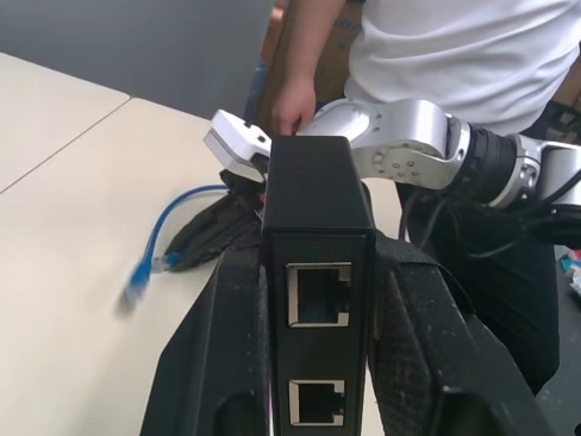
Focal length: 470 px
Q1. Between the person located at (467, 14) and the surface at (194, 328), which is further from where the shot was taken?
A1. the person located at (467, 14)

